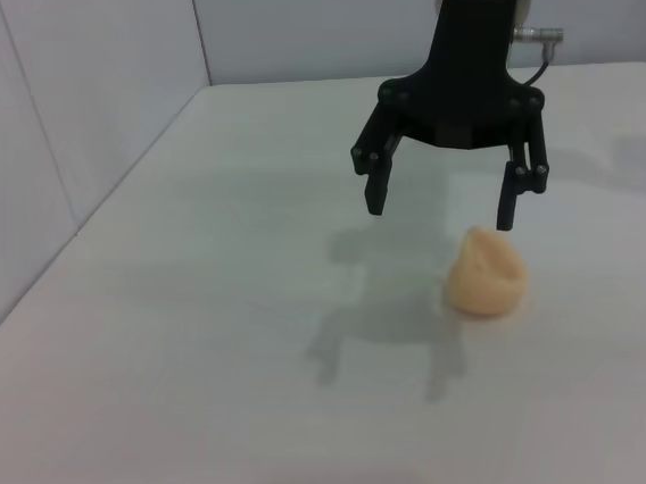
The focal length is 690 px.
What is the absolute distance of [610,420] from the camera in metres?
0.406

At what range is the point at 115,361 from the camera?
0.493 meters

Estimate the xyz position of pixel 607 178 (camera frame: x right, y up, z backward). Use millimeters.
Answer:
(258, 57, -638)

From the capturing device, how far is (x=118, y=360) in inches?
19.43

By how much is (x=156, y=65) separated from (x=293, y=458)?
535 mm

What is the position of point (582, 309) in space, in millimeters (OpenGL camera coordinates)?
(182, -47, -490)

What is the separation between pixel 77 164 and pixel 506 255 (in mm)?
396

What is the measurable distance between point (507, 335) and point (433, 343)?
50mm

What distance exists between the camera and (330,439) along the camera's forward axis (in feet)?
1.358

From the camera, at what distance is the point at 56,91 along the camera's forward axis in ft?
1.988

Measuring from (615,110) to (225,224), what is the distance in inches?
17.31

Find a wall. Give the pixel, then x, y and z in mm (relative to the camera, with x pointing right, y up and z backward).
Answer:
[73, 82], at (-226, 145, -631)

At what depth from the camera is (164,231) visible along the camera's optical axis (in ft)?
2.094

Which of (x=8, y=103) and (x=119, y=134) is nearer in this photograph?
(x=8, y=103)

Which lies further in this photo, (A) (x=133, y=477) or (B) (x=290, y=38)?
(B) (x=290, y=38)

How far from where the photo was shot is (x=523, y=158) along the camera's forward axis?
0.411 metres

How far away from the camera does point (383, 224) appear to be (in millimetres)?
612

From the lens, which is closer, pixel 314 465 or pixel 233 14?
pixel 314 465
